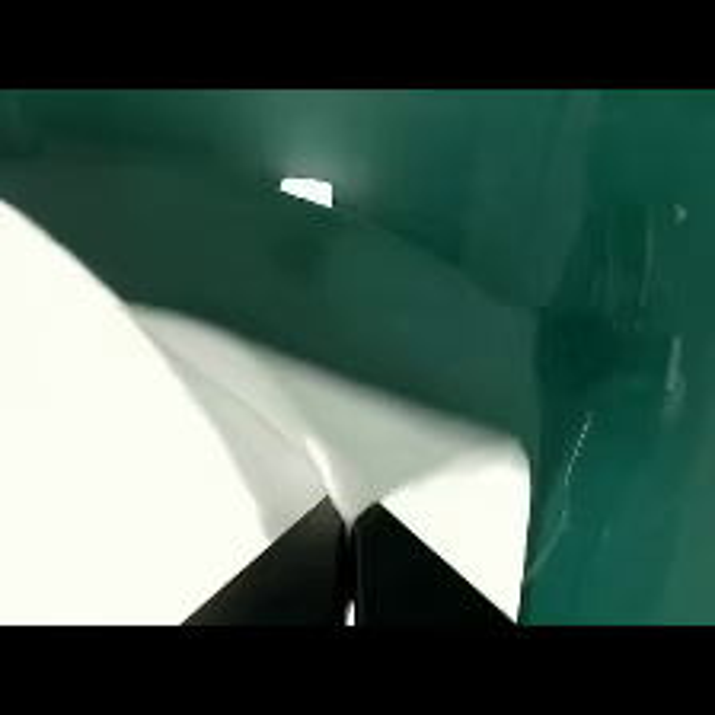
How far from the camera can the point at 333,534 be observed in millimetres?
139

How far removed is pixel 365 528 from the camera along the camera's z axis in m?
0.141

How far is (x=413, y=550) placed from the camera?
13.0 cm

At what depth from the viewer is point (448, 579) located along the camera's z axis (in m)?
0.118

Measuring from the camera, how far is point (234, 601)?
0.367ft

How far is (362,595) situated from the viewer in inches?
4.62

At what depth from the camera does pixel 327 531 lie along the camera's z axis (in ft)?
0.462

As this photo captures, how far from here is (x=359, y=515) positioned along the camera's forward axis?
149mm

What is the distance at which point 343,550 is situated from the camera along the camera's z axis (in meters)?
0.140
